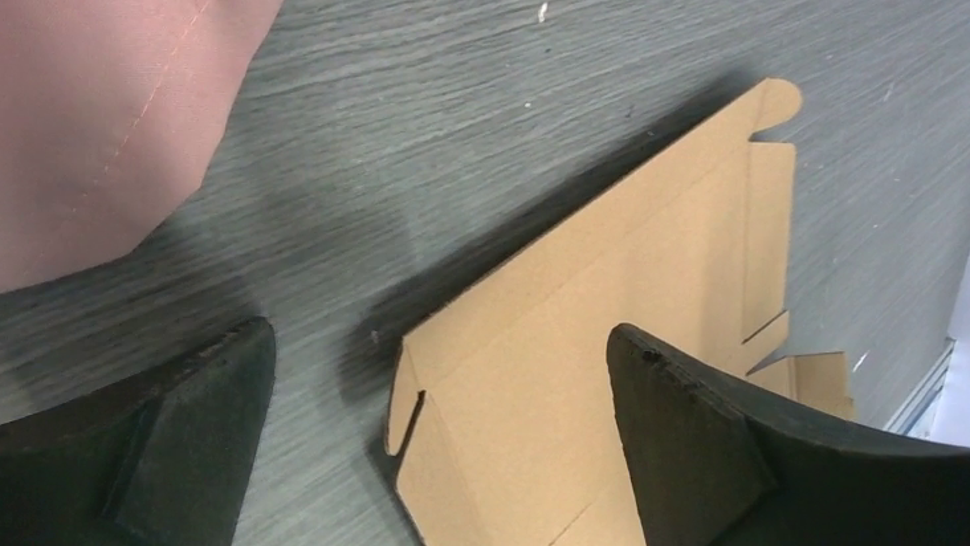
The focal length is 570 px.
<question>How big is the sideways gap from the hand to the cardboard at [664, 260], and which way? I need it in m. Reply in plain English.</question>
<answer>In the left-right direction, the cardboard at [664, 260] is displaced from the claw by 0.10 metres to the right.</answer>
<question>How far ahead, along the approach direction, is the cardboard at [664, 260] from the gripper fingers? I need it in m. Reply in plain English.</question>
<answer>In the gripper's forward direction, the gap from the tips to the cardboard at [664, 260] measures 0.08 metres.</answer>
